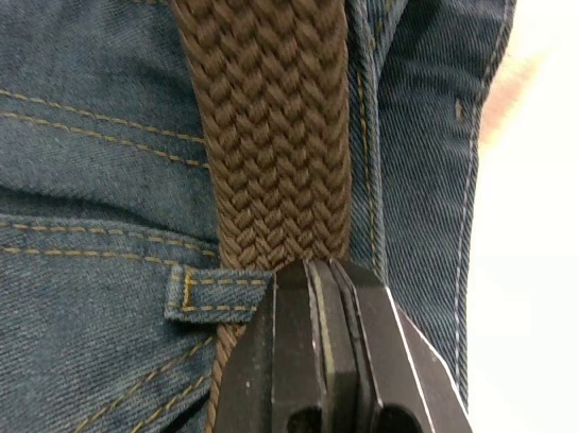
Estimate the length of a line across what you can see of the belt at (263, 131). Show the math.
Physical size ≈ 2.8 cm
Edge pixels: (204, 133), (348, 129)
Size in the image = √((348 - 204)² + (133 - 129)²) = 144 px
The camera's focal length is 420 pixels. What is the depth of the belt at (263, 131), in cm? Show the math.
Distance = focal length × physical size / size in the image = 420 × 2.8 / 144 = 8.2 cm
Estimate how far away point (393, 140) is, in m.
0.11
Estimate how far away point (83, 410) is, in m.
0.08
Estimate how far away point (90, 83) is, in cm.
10.1
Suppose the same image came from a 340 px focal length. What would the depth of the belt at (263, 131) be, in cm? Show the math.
Distance = focal length × physical size / size in the image = 340 × 2.8 / 144 = 6.6 cm
